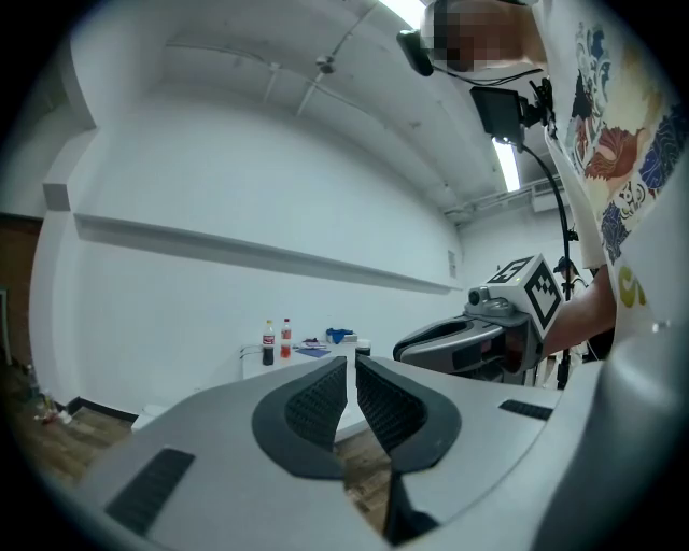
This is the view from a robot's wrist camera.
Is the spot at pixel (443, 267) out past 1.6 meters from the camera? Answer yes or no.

yes

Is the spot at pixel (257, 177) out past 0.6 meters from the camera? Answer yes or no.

yes

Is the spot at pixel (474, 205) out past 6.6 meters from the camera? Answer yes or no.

no

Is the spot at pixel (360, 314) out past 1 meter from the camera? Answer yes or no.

yes

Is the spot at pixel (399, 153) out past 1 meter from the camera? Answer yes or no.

yes

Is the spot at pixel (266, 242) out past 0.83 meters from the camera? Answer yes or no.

yes

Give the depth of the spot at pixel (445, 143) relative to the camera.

about 1.83 meters

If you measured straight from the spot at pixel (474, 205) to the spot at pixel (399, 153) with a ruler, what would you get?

about 2.09 meters

